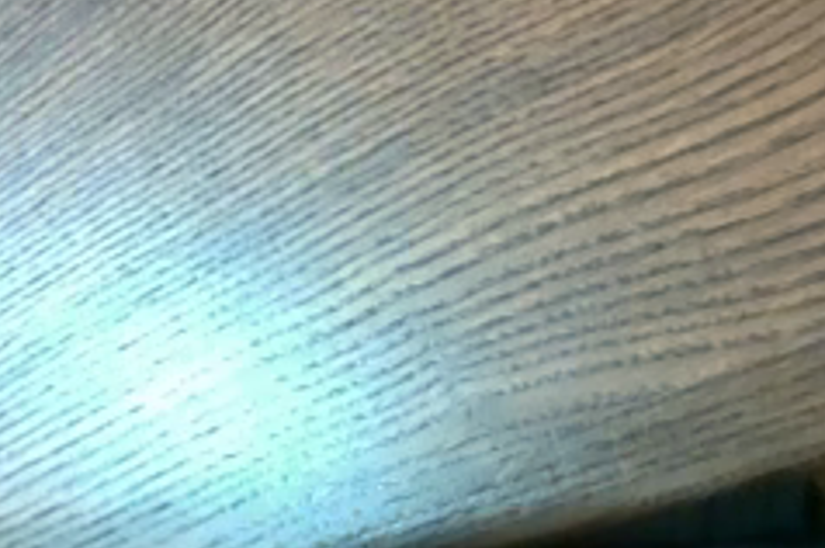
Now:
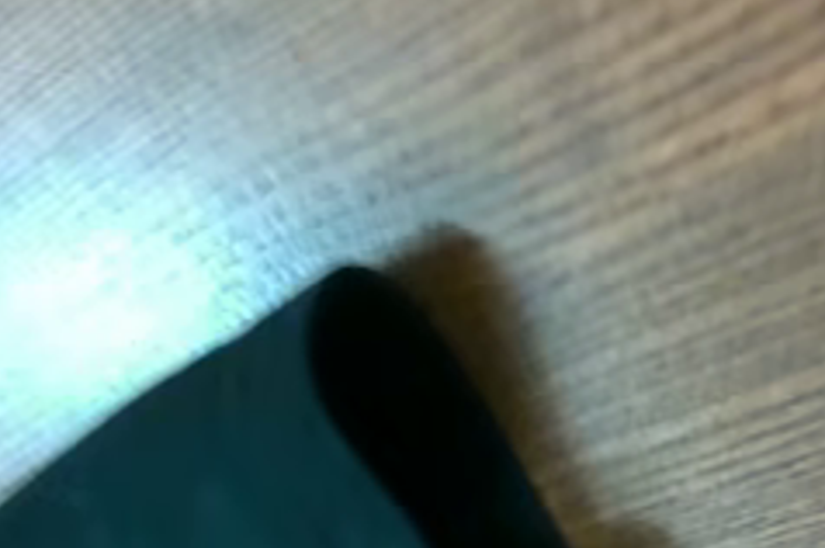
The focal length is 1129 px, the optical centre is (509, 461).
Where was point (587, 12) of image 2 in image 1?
out of view
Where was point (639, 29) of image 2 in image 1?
out of view
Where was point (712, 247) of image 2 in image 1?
out of view
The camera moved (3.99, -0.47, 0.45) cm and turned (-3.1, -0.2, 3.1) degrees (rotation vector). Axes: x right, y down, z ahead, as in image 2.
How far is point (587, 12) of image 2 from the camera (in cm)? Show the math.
In image 1: out of view, so can't triangulate
Depth ≈ 14.1 cm
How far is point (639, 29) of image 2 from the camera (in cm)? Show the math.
In image 1: out of view, so can't triangulate
Depth ≈ 13.9 cm
